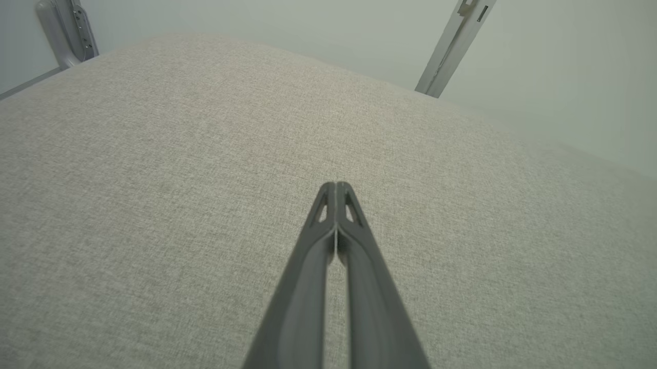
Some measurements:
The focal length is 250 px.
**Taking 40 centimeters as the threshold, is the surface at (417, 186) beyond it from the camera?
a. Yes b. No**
b

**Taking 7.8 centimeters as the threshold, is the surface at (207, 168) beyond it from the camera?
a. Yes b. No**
a

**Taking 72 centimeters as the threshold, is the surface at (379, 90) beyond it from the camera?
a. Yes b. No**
b

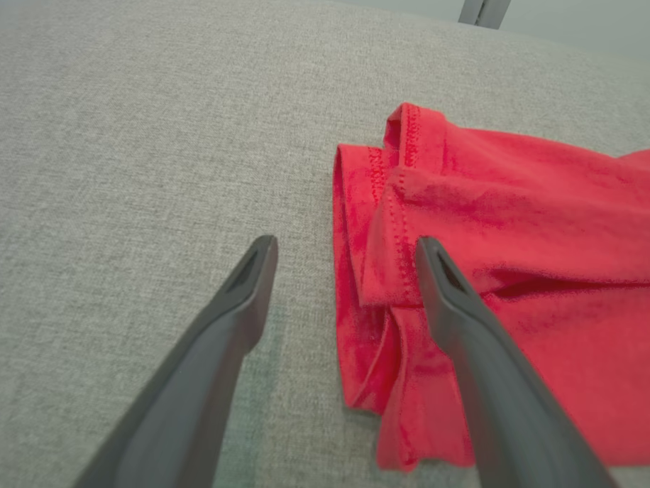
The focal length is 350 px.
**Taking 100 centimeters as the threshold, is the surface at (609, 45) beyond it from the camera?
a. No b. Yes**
a

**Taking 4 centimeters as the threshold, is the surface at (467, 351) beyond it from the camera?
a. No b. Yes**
b

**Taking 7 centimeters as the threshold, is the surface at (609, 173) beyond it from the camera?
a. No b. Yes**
b

